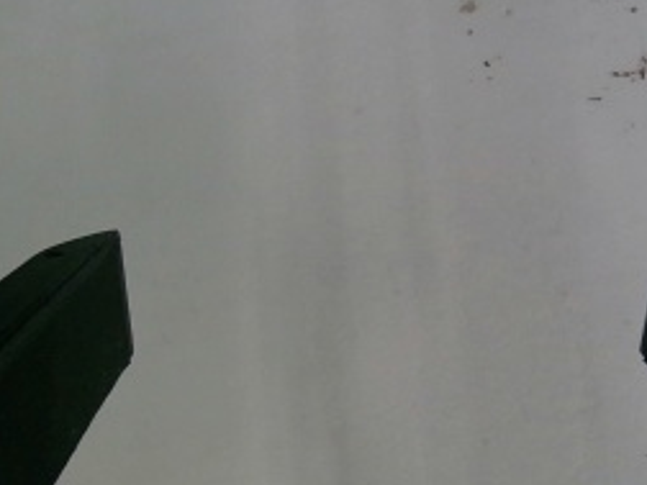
Prompt: distance from camera to the spot at [152, 365]? No need to be exact.
Response: 20 centimeters

Prompt: closer to camera: the spot at [345, 224] or the spot at [37, 288]?
Response: The spot at [37, 288]

Prompt: Estimate depth: the spot at [581, 106]. No need to be exact.
Response: 20 centimeters

Prompt: please estimate depth for the spot at [145, 37]
No need to be exact.
Response: 20 centimeters

Prompt: Guess how far the spot at [165, 286] is from the lens. No need to be exact.
Response: 20 centimeters

